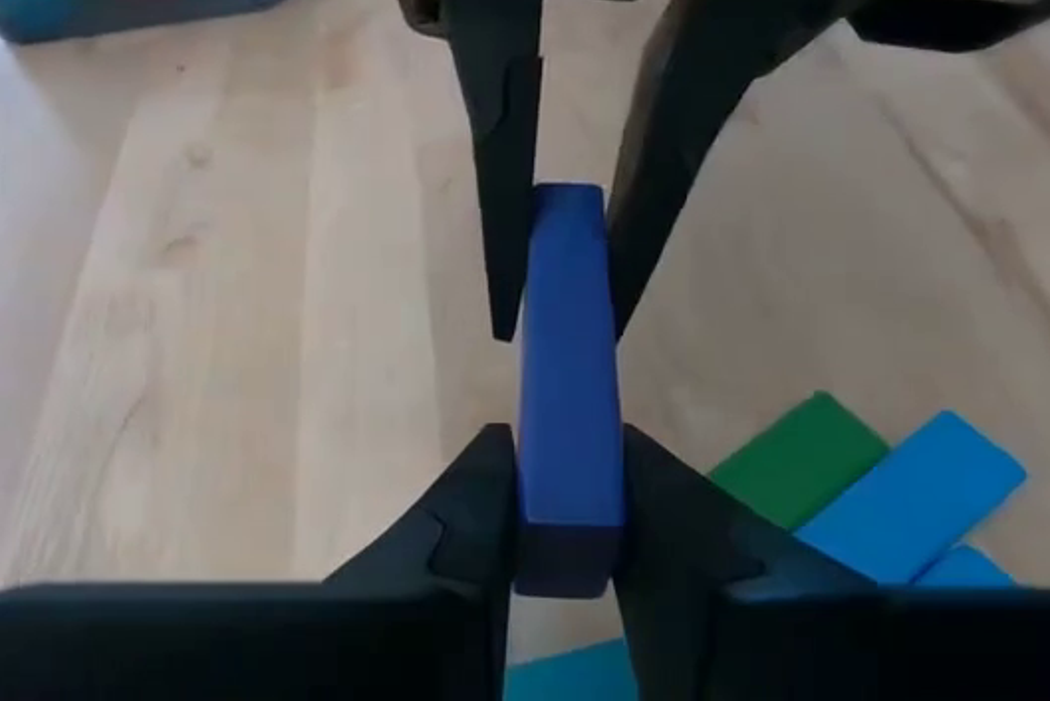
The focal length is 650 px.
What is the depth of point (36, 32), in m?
0.359
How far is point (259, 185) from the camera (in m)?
0.275
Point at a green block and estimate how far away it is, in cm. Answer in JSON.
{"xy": [816, 451], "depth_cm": 16.9}
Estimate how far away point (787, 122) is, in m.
0.258
